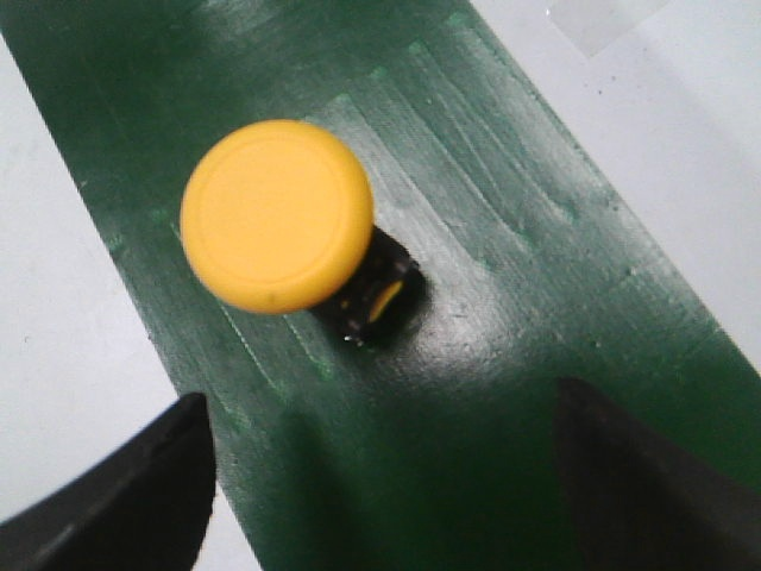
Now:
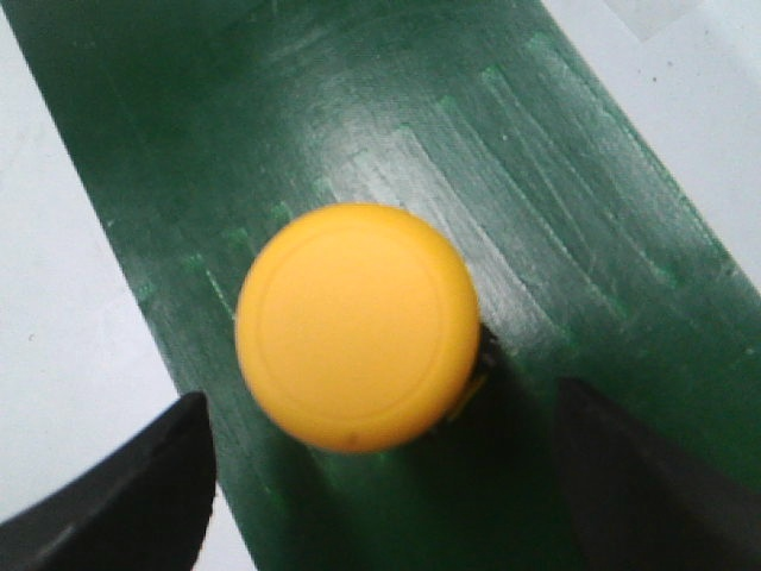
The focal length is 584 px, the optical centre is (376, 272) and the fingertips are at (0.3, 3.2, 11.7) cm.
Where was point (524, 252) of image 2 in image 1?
[447, 198]
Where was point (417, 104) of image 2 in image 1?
[354, 74]
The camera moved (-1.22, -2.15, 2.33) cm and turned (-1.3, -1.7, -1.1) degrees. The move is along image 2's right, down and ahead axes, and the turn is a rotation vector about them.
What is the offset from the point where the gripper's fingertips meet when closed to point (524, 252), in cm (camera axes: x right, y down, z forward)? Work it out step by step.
In image 1: (447, 198)
Lens distortion: small
With the camera's turn undone = (447, 198) rotated by (1.3, 1.7, 1.1) degrees = (466, 186)
Disparity in y = 186 - 252 = -66 px
Pixels from centre = 186 - 272 = -86 px
Depth = (focal length * move down - pixels from centre * move ahead) / disparity = (584 * (-2.15) - (-86) * 2.33) / (-66) = (-1255.6 - (-200.38)) / (-66) = -1055.22 / (-66) = 16.0 cm
Right of the camera = (x - centre x) * depth / focal length = (524 - 376) * 16.0 / 584 = 4.1 cm
Down from the camera = (y - centre y) * depth / focal length = (252 - 272) * 16.0 / 584 = -0.5 cm
Offset = (right, down, depth) - fingertips = (4.1, -0.5, 16.0) - (0.3, 3.2, 11.7) = (3.8, -3.7, 4.3) cm
Between the fingers? no
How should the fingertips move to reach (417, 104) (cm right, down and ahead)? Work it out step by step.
In image 1: (354, 74)
Lens distortion: small
With the camera's turn undone = (354, 74) rotated by (1.3, 1.7, 1.1) degrees = (375, 59)
Disparity in y = 59 - 104 = -45 px
Pixels from centre = 59 - 272 = -213 px
Depth = (focal length * move down - pixels from centre * move ahead) / disparity = (584 * (-2.15) - (-213) * 2.33) / (-45) = (-1255.6 - (-496.29)) / (-45) = -759.31 / (-45) = 16.9 cm
Right of the camera = (x - centre x) * depth / focal length = (417 - 376) * 16.9 / 584 = 1.2 cm
Down from the camera = (y - centre y) * depth / focal length = (104 - 272) * 16.9 / 584 = -4.9 cm
Offset = (right, down, depth) - fingertips = (1.2, -4.9, 16.9) - (0.3, 3.2, 11.7) = (0.9, -8.1, 5.2) cm
Between the fingers? no
